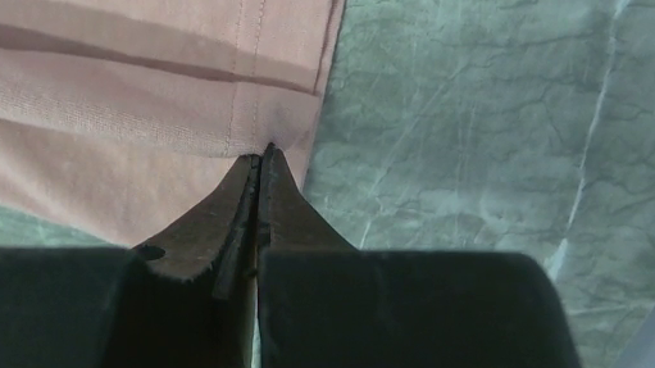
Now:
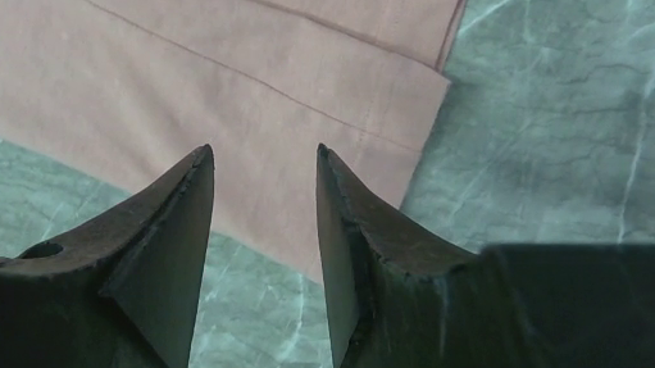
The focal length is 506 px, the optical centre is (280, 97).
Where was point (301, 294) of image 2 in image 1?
hidden
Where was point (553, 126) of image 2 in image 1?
[495, 65]
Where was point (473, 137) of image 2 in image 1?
[393, 89]
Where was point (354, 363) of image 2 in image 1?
on the gripper
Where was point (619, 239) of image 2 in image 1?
[579, 191]
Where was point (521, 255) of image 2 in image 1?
on the gripper
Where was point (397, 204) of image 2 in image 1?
[308, 177]
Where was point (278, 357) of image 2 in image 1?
hidden
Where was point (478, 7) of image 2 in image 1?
out of view
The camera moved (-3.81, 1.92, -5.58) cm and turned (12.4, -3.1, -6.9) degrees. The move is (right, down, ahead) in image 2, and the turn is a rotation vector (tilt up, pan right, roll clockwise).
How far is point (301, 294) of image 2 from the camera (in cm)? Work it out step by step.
Match in image 1: hidden, so can't triangulate
Depth by eye ~ 23.9 cm
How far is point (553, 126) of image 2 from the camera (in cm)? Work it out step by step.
Match in image 1: (495, 65)
Lens distortion: small
Corrected for the turn = (495, 65) rotated by (-12.4, 3.1, 6.9) degrees = (527, 205)
Parallax in y = 205 - 126 = 79 px
Pixels from centre = 205 - 97 = 108 px
Depth = (focal length * move down - pixels from centre * move ahead) / parallax = (506 * 1.92 - 108 * (-5.58)) / 79 = (971.52 - (-602.64)) / 79 = 1574.16 / 79 = 19.9 cm
